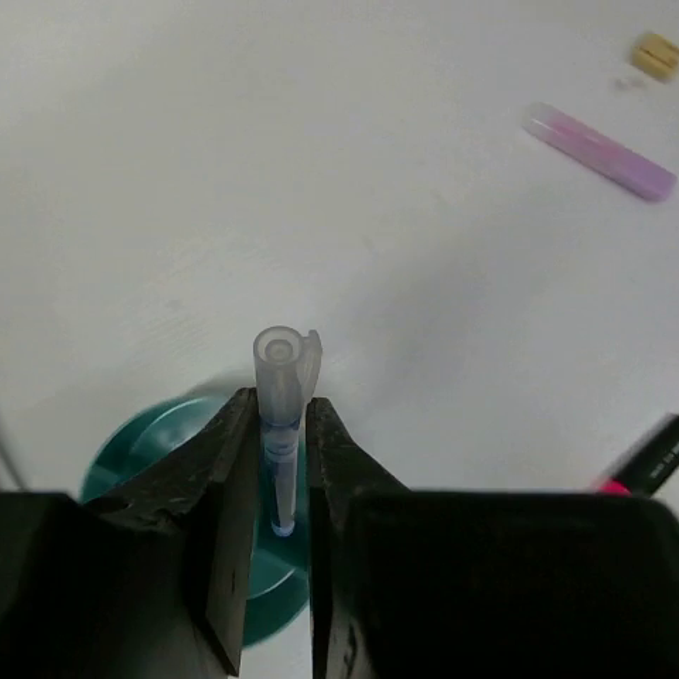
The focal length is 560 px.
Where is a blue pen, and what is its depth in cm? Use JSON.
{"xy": [286, 357], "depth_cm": 13.2}
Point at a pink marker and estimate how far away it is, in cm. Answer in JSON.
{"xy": [623, 166], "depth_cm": 41.4}
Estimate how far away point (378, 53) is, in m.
0.430
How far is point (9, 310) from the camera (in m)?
0.421
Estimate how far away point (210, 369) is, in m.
0.417
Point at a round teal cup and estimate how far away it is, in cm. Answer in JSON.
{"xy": [160, 427], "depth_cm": 34.9}
